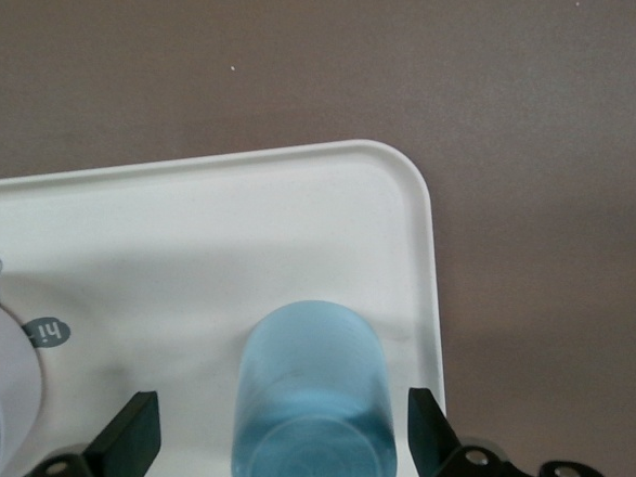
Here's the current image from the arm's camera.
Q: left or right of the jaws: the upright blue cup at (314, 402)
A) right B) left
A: A
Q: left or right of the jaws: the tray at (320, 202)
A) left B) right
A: B
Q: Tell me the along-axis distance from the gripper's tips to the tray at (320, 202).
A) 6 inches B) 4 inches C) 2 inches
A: C
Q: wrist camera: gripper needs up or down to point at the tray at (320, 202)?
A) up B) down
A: A
